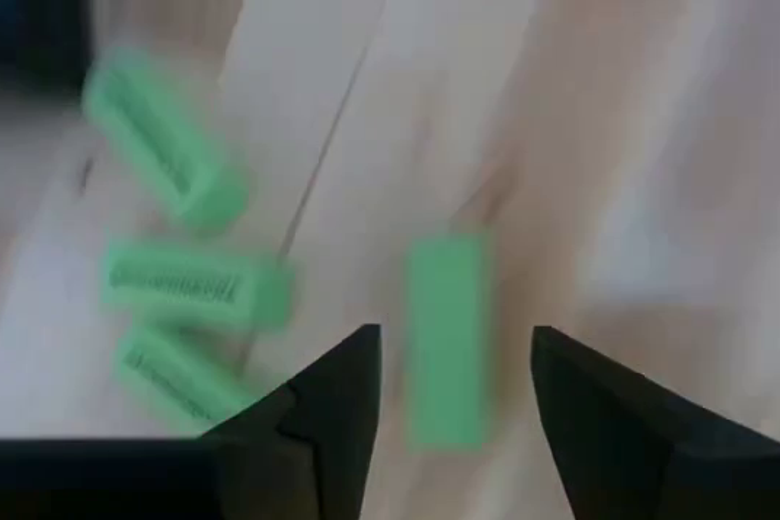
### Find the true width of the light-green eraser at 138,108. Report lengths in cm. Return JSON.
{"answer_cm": 2.6}

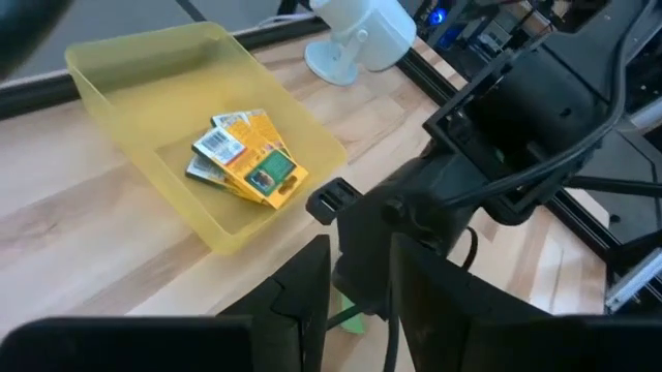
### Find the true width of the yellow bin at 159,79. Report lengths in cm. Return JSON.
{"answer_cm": 25.6}

